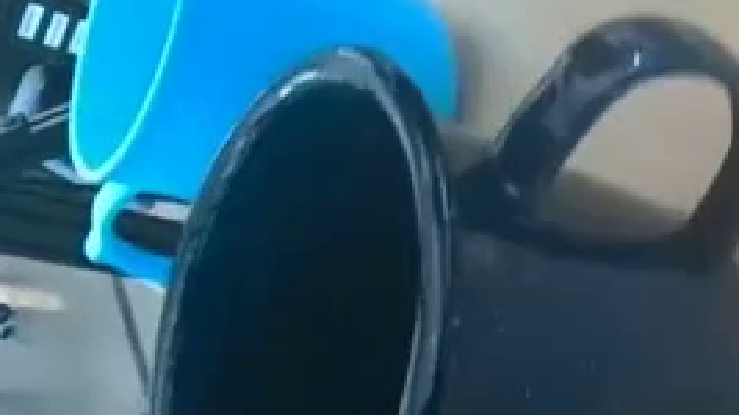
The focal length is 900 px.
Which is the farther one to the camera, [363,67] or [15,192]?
[15,192]

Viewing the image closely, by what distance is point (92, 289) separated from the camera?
12.735ft

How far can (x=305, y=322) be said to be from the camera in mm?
197

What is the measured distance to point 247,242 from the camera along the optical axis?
0.196 meters

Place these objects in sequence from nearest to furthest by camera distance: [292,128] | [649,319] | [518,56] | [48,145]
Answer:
1. [649,319]
2. [292,128]
3. [518,56]
4. [48,145]

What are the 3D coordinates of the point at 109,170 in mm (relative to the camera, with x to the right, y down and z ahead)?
(-64, -9, 253)

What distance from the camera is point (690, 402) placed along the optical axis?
15.8 cm

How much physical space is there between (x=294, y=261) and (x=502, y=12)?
124 millimetres

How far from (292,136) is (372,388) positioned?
5.5cm

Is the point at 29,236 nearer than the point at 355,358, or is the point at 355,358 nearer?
the point at 355,358

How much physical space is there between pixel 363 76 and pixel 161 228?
15.8 centimetres

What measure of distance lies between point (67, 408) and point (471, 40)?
12.405 feet

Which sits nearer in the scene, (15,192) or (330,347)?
(330,347)

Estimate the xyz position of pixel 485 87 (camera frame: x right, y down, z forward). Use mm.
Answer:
(36, -36, 278)

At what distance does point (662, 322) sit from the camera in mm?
156

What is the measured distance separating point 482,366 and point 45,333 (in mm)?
4424

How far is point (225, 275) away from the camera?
19.6 centimetres

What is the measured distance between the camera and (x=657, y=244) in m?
0.168

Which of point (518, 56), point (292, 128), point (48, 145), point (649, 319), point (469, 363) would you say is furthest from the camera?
point (48, 145)

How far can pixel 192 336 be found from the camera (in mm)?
194

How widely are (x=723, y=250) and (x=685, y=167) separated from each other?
0.028 m

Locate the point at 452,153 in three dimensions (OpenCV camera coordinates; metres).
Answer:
(0.013, -0.008, 0.137)

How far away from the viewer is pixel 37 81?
2.012 meters
